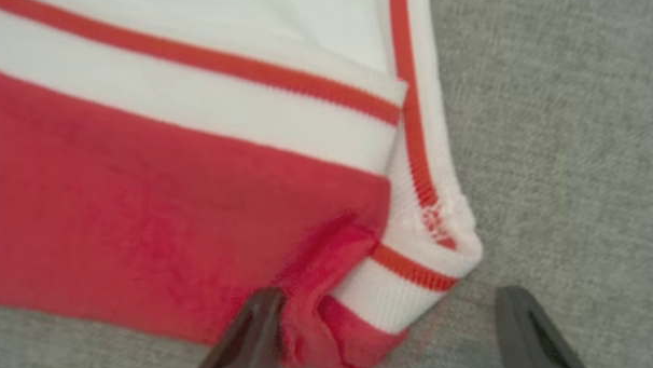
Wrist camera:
> depth of point (53,364)
Measure in centimeters.
about 9.9 centimeters
> please estimate depth for point (518,330)
Measure in centimeters.
about 8.3 centimeters
> Estimate the distance from the camera to point (600,39). Measure in centimeters.
about 10.9 centimeters
> More than 4.3 centimeters between the camera and point (80,359)? (Y/N)
Y
> distance point (518,330) and point (80,359)
Measure in centimeters.
about 8.0 centimeters
> How far is point (625,323) from where the picture was taken, in centimeters?
about 9.3 centimeters
> Compute the depth of point (134,330) in camera coordinates. Measure in centimeters.
about 10.0 centimeters
